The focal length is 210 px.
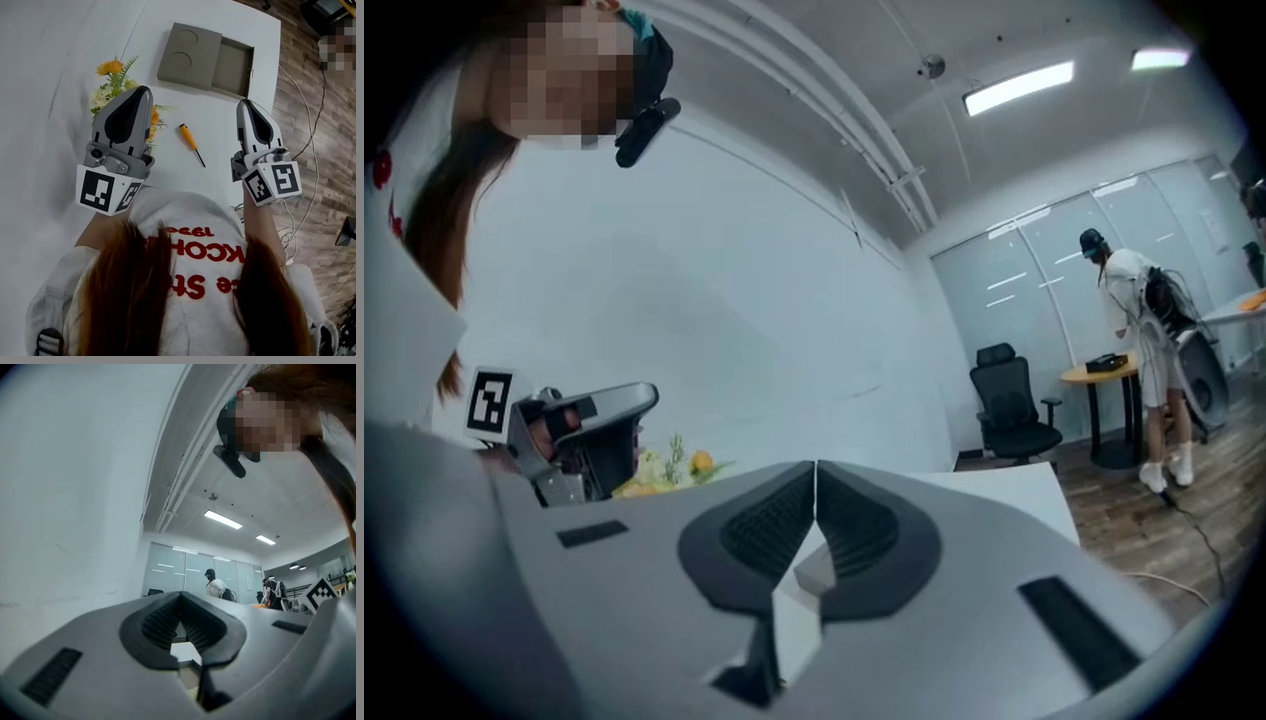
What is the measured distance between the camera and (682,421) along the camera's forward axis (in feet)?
1.205

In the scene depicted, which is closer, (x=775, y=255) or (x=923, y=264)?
(x=775, y=255)

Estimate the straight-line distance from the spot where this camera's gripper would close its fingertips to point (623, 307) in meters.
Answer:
0.465

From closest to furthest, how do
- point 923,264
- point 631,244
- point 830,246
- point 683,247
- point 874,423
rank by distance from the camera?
point 631,244, point 683,247, point 874,423, point 830,246, point 923,264

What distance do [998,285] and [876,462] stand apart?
85.85 inches

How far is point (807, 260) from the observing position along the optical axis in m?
0.833

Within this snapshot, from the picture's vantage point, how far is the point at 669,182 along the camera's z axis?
17.89 inches

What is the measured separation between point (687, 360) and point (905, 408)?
1090 mm

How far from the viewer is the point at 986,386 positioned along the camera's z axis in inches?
57.98

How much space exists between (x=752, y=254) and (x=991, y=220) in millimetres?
2561

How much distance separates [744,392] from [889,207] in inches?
117.46

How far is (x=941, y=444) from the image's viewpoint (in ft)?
4.845

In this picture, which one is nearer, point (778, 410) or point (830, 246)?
point (778, 410)

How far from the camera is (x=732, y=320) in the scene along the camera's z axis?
20.29 inches

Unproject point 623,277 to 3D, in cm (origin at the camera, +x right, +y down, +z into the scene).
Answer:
(-40.3, -17.2, 34.3)

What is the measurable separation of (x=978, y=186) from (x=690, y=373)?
122.83 inches

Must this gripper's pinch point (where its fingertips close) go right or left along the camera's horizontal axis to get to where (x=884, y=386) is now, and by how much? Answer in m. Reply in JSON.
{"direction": "right", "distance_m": 0.346}

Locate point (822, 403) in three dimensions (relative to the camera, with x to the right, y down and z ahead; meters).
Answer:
(0.024, 0.148, 0.662)

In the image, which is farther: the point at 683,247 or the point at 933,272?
the point at 933,272

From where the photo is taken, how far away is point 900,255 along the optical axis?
2195 millimetres

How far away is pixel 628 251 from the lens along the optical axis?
355 mm

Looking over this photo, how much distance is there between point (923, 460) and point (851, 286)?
43.09 inches

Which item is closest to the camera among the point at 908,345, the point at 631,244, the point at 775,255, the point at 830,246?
the point at 631,244

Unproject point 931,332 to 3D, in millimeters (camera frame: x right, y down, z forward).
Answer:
(1267, -275, 2145)

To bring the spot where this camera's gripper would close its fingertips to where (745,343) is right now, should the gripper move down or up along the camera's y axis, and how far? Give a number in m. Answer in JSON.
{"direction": "up", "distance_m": 0.088}

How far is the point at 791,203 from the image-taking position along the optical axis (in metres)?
0.880

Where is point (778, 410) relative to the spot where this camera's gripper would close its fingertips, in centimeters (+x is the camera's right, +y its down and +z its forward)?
(-9.0, 8.3, 43.0)
